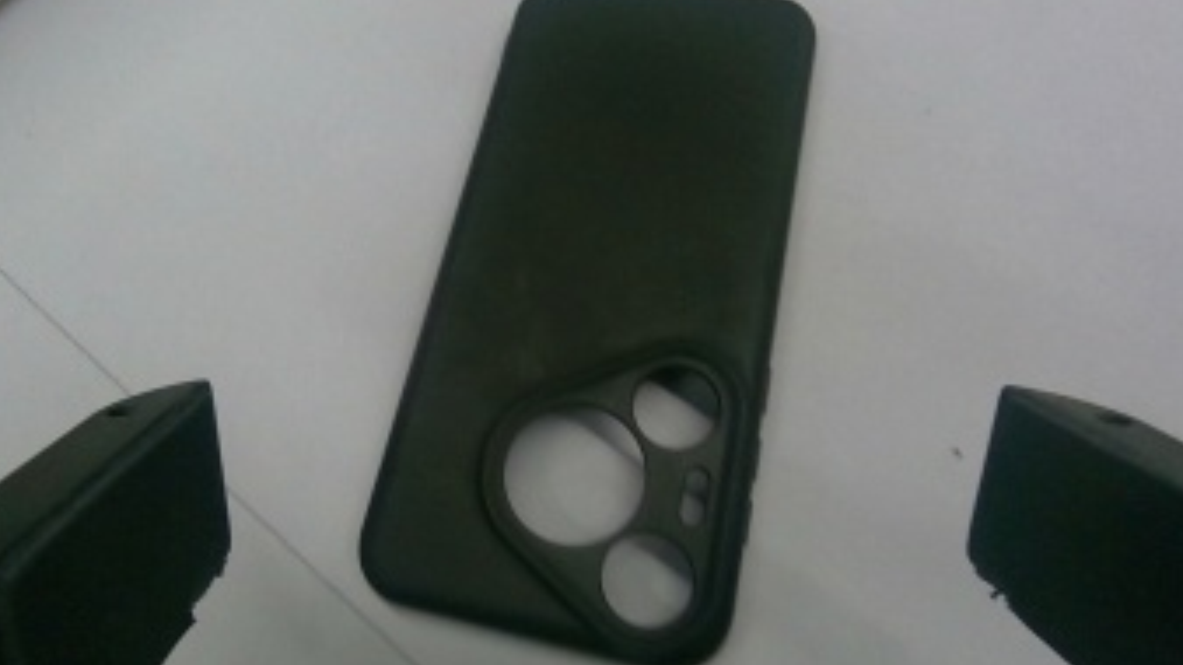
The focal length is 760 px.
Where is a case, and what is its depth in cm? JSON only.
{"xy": [607, 302], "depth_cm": 17.0}
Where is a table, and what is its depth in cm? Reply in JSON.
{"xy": [1009, 162], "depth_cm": 17.9}
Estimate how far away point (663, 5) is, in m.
0.197
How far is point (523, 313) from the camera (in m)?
0.172
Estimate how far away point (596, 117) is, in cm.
18.7
